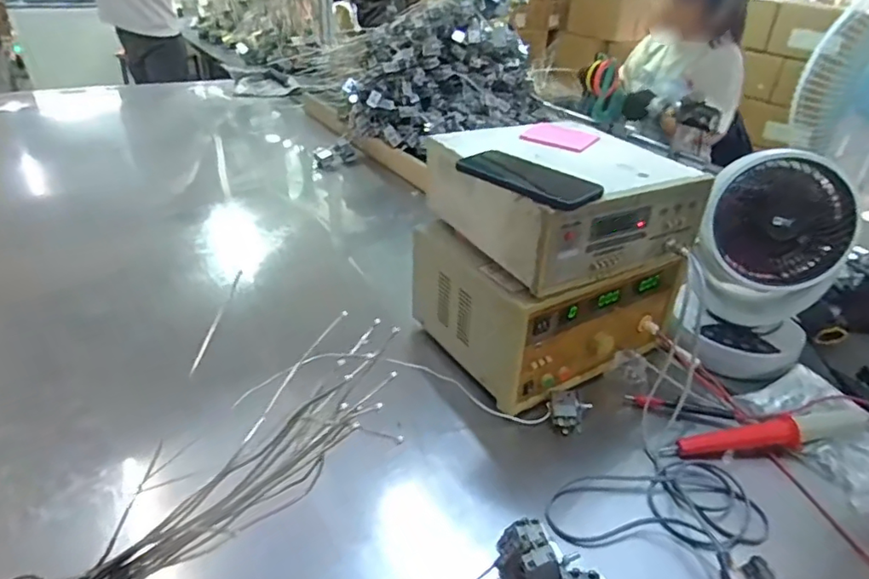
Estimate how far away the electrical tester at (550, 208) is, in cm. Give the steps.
Edges: (428, 205), (714, 178)
Physical span ≈ 38.3 cm
Span in pixels = √((714 − 428)² + (205 − 178)²) = 287 px
Focal length ≈ 560 px
Depth = focal length × physical span ÷ span in pixels = 560 × 38.3 ÷ 287 = 74.7 cm
